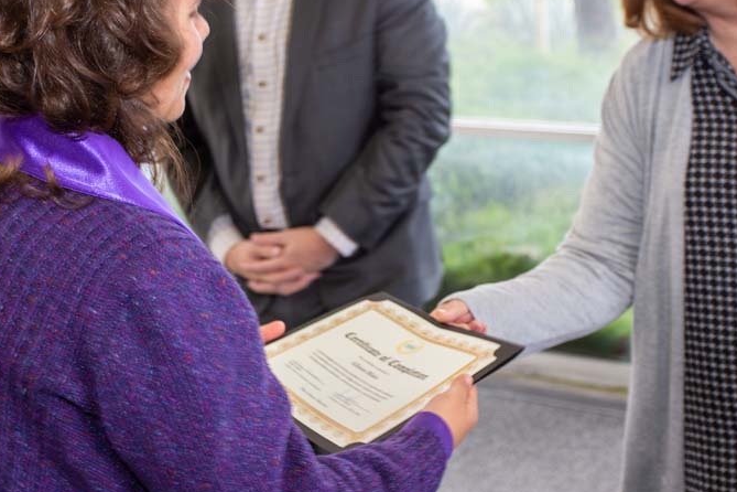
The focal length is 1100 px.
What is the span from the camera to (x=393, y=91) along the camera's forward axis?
2.43 m

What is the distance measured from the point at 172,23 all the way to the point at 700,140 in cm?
91

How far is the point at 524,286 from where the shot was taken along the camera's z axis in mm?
1728

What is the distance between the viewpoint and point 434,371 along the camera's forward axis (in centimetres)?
131

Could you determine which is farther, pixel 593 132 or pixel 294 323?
pixel 593 132

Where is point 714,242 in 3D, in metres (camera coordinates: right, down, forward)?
(0.50, -0.01, 1.59)

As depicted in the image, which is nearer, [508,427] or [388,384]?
[388,384]

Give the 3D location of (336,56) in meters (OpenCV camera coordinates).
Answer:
(-0.07, -0.41, 2.36)

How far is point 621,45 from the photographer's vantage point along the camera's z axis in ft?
12.4

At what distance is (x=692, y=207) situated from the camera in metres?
1.61

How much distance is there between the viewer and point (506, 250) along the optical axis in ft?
13.7

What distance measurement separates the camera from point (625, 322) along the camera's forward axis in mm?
3982

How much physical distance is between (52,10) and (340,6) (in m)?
1.48

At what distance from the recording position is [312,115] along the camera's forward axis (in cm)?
237

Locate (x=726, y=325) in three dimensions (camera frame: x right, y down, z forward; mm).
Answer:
(518, 115, 1599)

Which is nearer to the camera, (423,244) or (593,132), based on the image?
(423,244)

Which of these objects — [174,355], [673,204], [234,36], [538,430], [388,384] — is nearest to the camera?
[174,355]

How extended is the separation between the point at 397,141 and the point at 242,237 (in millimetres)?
418

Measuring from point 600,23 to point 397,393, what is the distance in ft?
9.19

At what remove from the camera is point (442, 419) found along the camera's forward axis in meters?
1.16

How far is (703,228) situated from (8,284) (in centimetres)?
104

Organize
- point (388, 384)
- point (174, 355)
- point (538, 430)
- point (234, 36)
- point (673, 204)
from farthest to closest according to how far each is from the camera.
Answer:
1. point (538, 430)
2. point (234, 36)
3. point (673, 204)
4. point (388, 384)
5. point (174, 355)

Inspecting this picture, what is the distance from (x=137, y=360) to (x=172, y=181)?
36.7 inches
